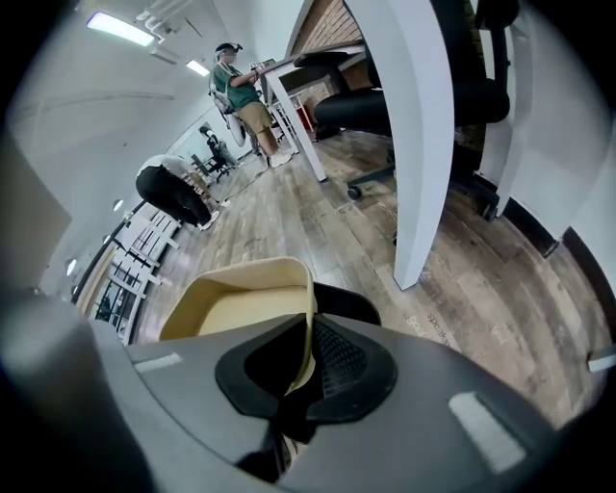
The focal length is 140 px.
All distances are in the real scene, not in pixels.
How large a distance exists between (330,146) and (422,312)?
1611 mm

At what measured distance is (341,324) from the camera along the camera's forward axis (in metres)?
0.087

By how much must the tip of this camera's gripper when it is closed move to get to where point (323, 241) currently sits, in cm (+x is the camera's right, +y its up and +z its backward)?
(7.2, 5.5, -51.1)

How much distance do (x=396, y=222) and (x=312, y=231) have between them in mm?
368

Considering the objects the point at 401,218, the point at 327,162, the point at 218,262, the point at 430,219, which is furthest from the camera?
the point at 327,162

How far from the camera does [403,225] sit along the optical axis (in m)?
0.208

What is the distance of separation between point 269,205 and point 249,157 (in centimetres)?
385.7

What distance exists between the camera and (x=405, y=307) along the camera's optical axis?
33.5 cm

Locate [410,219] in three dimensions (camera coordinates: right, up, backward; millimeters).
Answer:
(147, 33, -182)

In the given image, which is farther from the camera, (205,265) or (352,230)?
(205,265)

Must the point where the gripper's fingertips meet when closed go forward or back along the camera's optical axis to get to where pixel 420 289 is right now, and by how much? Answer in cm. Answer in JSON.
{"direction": "forward", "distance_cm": 23.6}

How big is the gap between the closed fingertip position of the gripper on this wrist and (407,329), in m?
0.372

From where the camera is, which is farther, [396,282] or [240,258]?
[240,258]

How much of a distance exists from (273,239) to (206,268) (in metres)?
0.631

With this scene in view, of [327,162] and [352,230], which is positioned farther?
[327,162]

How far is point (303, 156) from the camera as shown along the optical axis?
4.985 ft

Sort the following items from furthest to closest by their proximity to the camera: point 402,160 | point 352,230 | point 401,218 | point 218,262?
point 218,262 → point 352,230 → point 401,218 → point 402,160

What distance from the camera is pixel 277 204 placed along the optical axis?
3.346ft

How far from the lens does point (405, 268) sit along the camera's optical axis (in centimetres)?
27.6

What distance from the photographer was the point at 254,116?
1171 millimetres

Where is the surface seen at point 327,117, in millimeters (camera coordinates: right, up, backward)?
(54, 351, -334)

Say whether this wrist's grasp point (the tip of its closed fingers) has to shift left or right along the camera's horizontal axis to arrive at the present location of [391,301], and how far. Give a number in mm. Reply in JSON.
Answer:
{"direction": "right", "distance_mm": 243}

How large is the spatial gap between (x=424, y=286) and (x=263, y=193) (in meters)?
1.369

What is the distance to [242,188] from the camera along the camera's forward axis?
72.14 inches

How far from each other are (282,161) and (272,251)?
4.684ft

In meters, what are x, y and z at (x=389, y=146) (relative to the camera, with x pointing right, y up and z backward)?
(0.609, 0.718, -0.894)

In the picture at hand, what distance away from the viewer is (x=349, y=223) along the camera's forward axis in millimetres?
612
